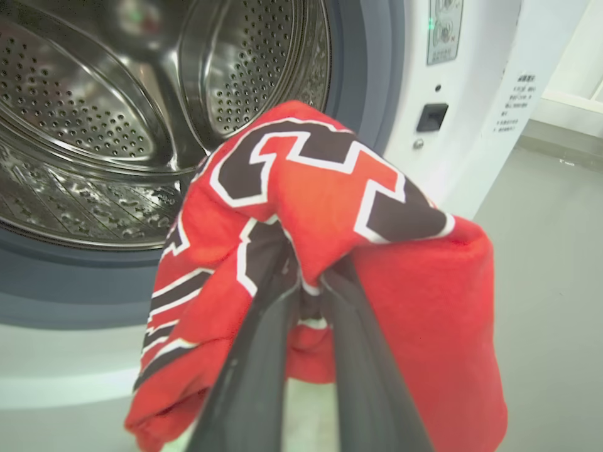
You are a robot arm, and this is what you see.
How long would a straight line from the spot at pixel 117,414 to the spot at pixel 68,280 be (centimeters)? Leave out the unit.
16.6
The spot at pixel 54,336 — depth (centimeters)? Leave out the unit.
24.9
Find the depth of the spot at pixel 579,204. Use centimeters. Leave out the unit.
100.9
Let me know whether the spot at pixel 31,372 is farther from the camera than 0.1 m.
yes
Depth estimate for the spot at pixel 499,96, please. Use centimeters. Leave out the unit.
22.3
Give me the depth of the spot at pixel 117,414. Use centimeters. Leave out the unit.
31.8
